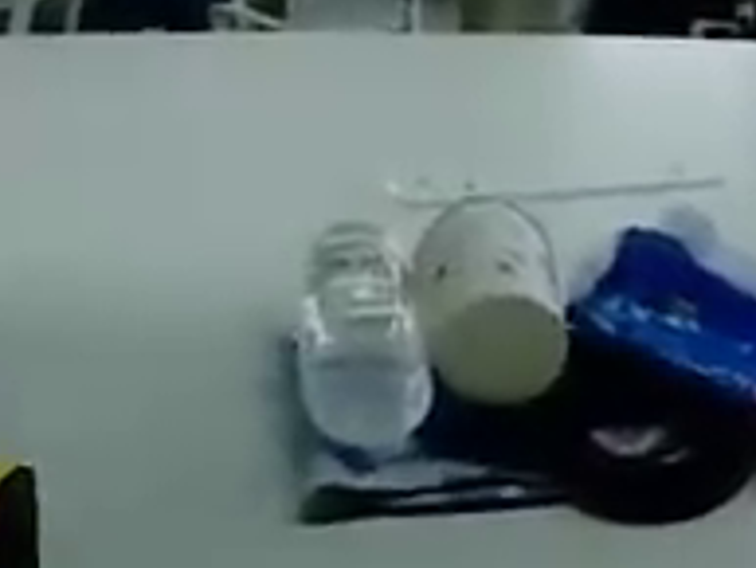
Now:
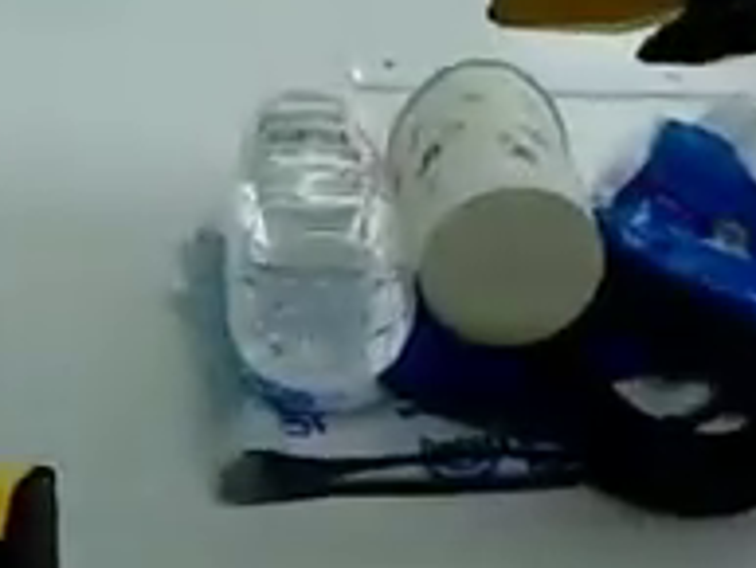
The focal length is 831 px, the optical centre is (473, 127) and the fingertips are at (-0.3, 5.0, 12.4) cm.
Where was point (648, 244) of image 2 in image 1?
[614, 326]
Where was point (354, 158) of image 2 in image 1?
[388, 276]
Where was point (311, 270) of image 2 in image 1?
[360, 361]
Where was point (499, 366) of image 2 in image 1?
[504, 419]
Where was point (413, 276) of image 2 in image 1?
[431, 362]
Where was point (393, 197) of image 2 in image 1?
[417, 305]
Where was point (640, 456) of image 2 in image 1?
[611, 483]
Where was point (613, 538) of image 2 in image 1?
[594, 540]
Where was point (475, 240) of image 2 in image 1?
[472, 335]
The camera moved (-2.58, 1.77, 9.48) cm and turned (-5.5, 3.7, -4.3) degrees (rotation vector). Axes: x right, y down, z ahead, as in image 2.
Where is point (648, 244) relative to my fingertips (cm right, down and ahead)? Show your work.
Match in image 1: (614, 326)
Lens distortion: small
Corrected for the turn = (614, 326) rotated by (5.5, -3.7, 4.3) degrees = (545, 250)
Shift in x = 545 - 648 = -103 px
Pixels from centre = 545 - 473 = 72 px
Depth = (focal length * move right - pixels from centre * move ahead) / shift = (831 * (-2.58) - 72 * 9.48) / (-103) = (-2143.98 - 682.56) / (-103) = -2826.54 / (-103) = 27.4 cm
Right of the camera ~ 5.9 cm
Down from the camera ~ 4.0 cm
Offset = (right, down, depth) - fingertips = (5.9, 4.0, 27.4) - (-0.3, 5.0, 12.4) = (6.2, -1.0, 15.0) cm
Between the fingers? no
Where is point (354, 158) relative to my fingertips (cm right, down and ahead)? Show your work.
Match in image 1: (388, 276)
Lens distortion: too large to triangulate
Depth by eye ~ 27.2 cm
Right of the camera = (x - centre x) * depth / focal length = (354 - 473) * 27.2 / 831 = -3.9 cm
Down from the camera = (y - centre y) * depth / focal length = (158 - 127) * 27.2 / 831 = 1.0 cm
Offset = (right, down, depth) - fingertips = (-3.9, 1.0, 27.2) - (-0.3, 5.0, 12.4) = (-3.6, -4.0, 14.8) cm
Between the fingers? no
